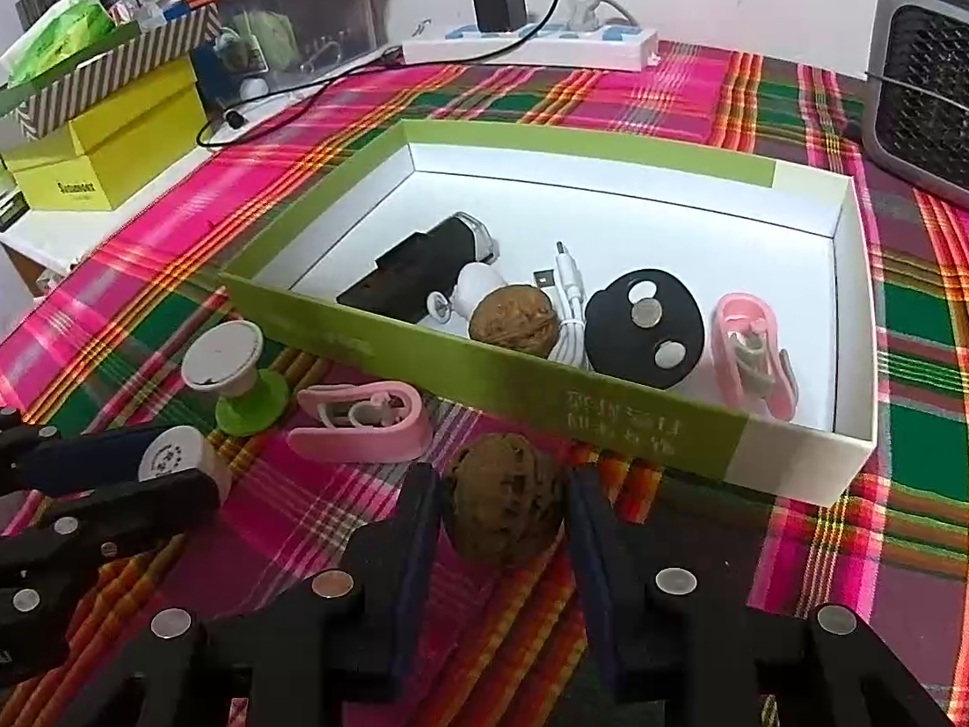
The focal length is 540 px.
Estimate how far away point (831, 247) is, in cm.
21.8
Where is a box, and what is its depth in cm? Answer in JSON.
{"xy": [727, 221], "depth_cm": 24.0}
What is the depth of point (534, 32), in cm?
43.5
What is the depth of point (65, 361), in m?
0.244
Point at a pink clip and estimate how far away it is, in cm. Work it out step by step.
Position in the image: (370, 423)
Opposite edges: (359, 386), (359, 461)
Size in the image = 461 - 386 = 75 px
Real size ~ 2.5 cm
Distance = focal length * real size / size in the image = 540 * 2.5 / 75 = 18.0 cm
